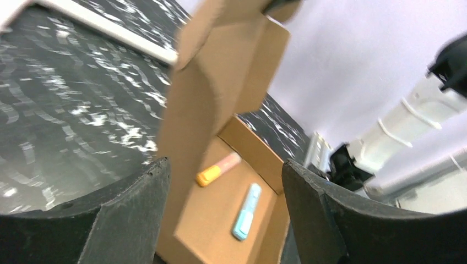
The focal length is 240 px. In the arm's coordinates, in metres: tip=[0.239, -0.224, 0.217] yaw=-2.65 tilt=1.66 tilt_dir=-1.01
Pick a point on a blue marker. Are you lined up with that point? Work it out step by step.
Blue marker: pixel (244, 222)
Going straight down, the gripper lands at: (121, 256)
Error right in the picture ≈ 0.165 m
Error up in the picture ≈ 0.081 m
Picture right, in the arm's axes = (cos(yaw), sin(yaw)) = (cos(-2.65), sin(-2.65)) = (-0.882, -0.472)
Picture up, in the arm's axes = (-sin(yaw), cos(yaw)) = (0.472, -0.882)
Move = error right × picture right + error up × picture up = 0.165 × (-0.882, -0.472) + 0.081 × (0.472, -0.882) = (-0.107, -0.149) m
New position = tip + move = (0.239, -0.224) + (-0.107, -0.149) = (0.132, -0.373) m
Length of the move = √((-0.107)² + (-0.149)²) = 0.183 m
Lined up (within 0.02 m)? 0.183 ≥ 0.02, so no
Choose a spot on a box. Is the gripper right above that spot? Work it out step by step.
Box: pixel (232, 41)
Going straight down, the gripper lands at: (121, 256)
Error right in the picture ≈ 0.000 m
Error up in the picture ≈ 0.168 m
Picture right, in the arm's axes = (cos(yaw), sin(yaw)) = (cos(-2.65), sin(-2.65)) = (-0.882, -0.472)
Picture up, in the arm's axes = (-sin(yaw), cos(yaw)) = (0.472, -0.882)
Move = error right × picture right + error up × picture up = 0.000 × (-0.882, -0.472) + 0.168 × (0.472, -0.882) = (0.079, -0.148) m
New position = tip + move = (0.239, -0.224) + (0.079, -0.148) = (0.318, -0.372) m
Length of the move = √(0.079² + (-0.148)²) = 0.168 m
Lined up (within 0.02 m)? 0.168 ≥ 0.02, so no
